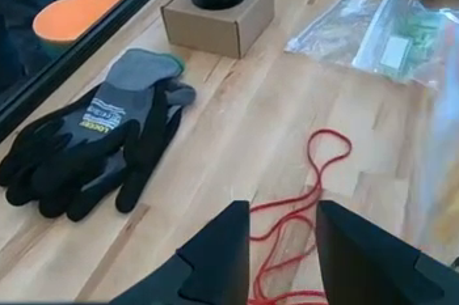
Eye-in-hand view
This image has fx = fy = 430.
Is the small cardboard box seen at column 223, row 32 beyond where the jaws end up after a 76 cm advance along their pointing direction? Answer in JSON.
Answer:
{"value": false}
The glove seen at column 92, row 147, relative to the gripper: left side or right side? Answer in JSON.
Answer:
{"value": "left"}
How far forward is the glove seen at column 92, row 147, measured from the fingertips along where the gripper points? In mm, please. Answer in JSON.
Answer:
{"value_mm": 283}
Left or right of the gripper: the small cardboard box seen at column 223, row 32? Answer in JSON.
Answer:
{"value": "left"}
